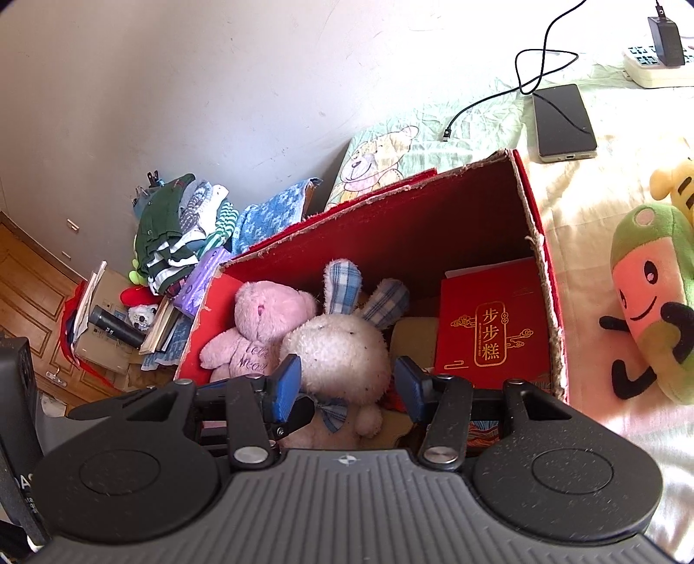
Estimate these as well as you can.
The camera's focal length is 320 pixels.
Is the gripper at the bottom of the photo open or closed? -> The gripper is open, with a clear gap between its two blue-padded fingers.
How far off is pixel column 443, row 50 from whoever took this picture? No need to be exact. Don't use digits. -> Forty-four centimetres.
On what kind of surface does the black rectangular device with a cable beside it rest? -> It rests on a pale, fabric-covered surface that appears to be a bed.
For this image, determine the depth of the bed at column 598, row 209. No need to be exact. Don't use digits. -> Twenty-three centimetres.
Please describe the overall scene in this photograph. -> A gripper is positioned in front of an open cardboard box with a red interior, which holds a pink plush toy, a pale plush rabbit with plaid ears and a red package bearing gold Chinese characters. To the right, a green and pink plush toy lies on pale fabric, with a black device and a cable farther back. On the left, folded clothes and assorted items are piled near a white wall, and a wooden door is visible beyond them.
